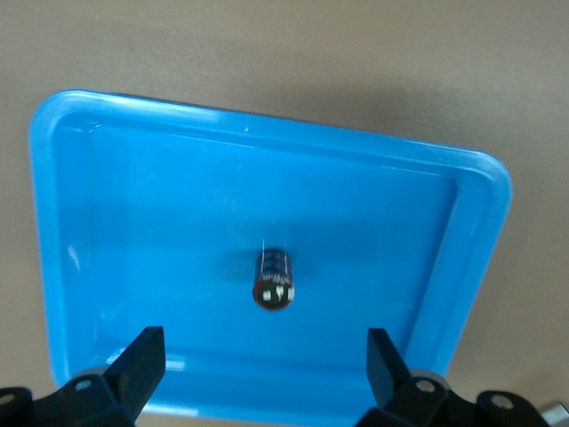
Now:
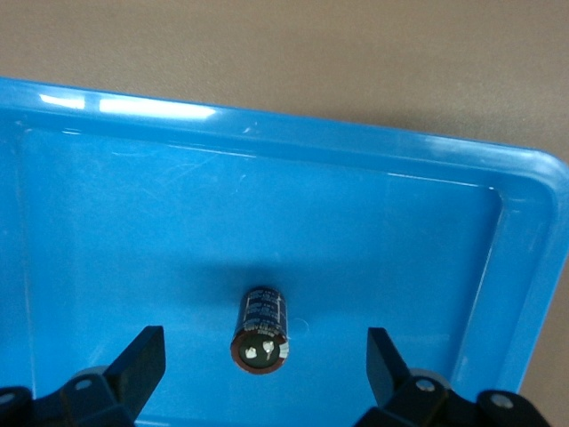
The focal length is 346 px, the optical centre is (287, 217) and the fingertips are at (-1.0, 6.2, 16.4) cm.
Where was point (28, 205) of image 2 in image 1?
[96, 183]
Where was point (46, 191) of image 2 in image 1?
[110, 173]
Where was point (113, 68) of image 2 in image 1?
[163, 78]
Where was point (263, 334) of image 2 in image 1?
[276, 283]
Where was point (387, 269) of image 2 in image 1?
[369, 238]
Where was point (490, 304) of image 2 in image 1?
[445, 267]
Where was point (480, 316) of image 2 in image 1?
[437, 280]
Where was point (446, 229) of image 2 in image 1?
[415, 207]
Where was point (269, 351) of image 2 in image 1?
[280, 294]
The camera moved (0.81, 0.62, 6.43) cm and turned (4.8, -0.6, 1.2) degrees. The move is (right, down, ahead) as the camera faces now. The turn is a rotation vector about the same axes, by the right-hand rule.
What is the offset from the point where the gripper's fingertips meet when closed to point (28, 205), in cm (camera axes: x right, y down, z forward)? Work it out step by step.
Same point in image 1: (96, 183)
Lens distortion: small
Without the rotation = (96, 183) rotated by (-4.8, 0.6, -1.2) degrees = (101, 216)
Disparity in x = 101 - 28 = 73 px
Pixels from centre = 101 - 287 = -186 px
Depth = (focal length · move right - pixels from centre · move ahead) / disparity = (346 · 0.81 - (-186) · 6.43) / 73 = (280.26 - (-1195.98)) / 73 = 1476.24 / 73 = 20.2 cm
Right of the camera ≈ -15.3 cm
Down from the camera ≈ -0.7 cm
From the fingertips = (right, down, depth) - fingertips = (-15.3, -0.7, 20.2) - (-1.0, 6.2, 16.4) = (-14.3, -6.9, 3.8) cm
Is that point where the fingertips would close? no
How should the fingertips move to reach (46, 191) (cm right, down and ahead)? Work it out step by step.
Same point in image 1: (110, 173)
Lens distortion: small
Without the rotation = (110, 173) rotated by (-4.8, 0.6, -1.2) degrees = (115, 206)
Disparity in x = 115 - 46 = 69 px
Pixels from centre = 115 - 287 = -172 px
Depth = (focal length · move right - pixels from centre · move ahead) / disparity = (346 · 0.81 - (-172) · 6.43) / 69 = (280.26 - (-1105.96)) / 69 = 1386.22 / 69 = 20.1 cm
Right of the camera ≈ -14.2 cm
Down from the camera ≈ -1.5 cm
From the fingertips = (right, down, depth) - fingertips = (-14.2, -1.5, 20.1) - (-1.0, 6.2, 16.4) = (-13.2, -7.7, 3.7) cm
Is that point where the fingertips would close? no
